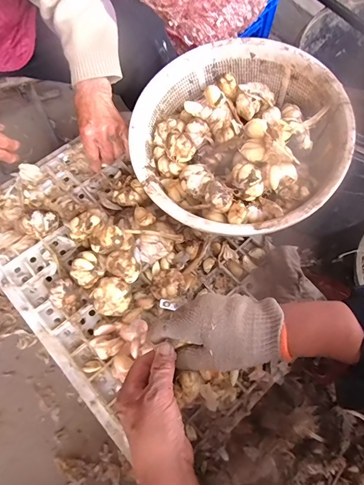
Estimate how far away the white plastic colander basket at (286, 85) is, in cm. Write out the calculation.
Opposite edges: (128, 137), (355, 137)
Actual size ~ 33.3 cm
Apparent size = 355 - 128 = 227 px
Focal length ~ 330 px
Depth = focal length * actual size / apparent size = 330 * 33.3 / 227 = 48.4 cm
